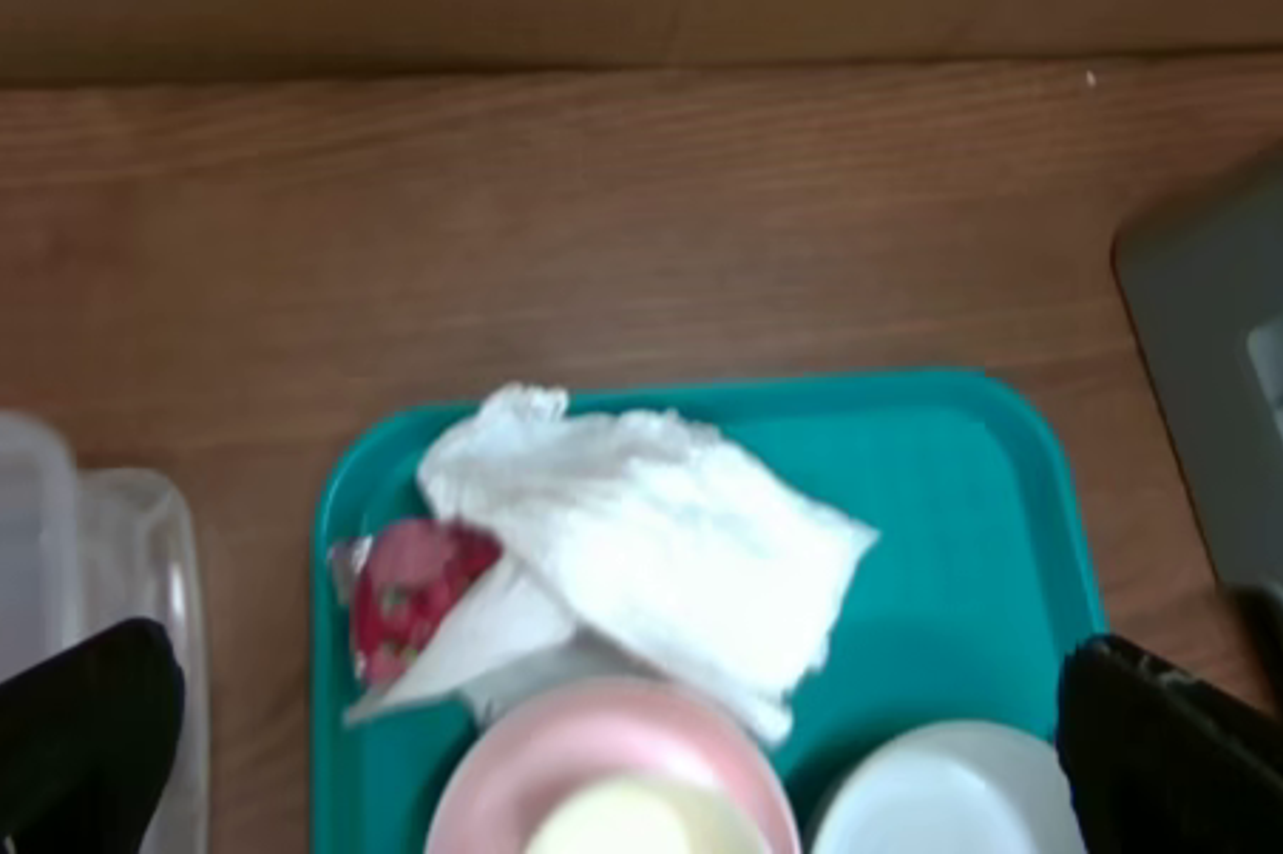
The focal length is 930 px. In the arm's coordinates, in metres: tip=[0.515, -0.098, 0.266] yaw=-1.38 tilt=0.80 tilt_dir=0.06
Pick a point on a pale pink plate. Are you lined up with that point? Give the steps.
Pale pink plate: at (600, 727)
Where the gripper would land, going straight down: (531, 670)
Offset right in the image ≈ 0.023 m
Offset up in the image ≈ -0.018 m
Image right, in the arm's axes = (cos(yaw), sin(yaw)) = (cos(-1.38), sin(-1.38)) = (0.190, -0.982)
Image up, in the arm's axes = (-sin(yaw), cos(yaw)) = (0.982, 0.190)
Move = offset right × image right + offset up × image up = 0.023 × (0.190, -0.982) + (-0.018) × (0.982, 0.190) = (-0.013, -0.026) m
Goal = tip + move = (0.515, -0.098) + (-0.013, -0.026) = (0.502, -0.124) m
Distance to move = √((-0.013)² + (-0.026)²) = 0.029 m
Lined up (within 0.02 m)? 0.029 ≥ 0.02, so no
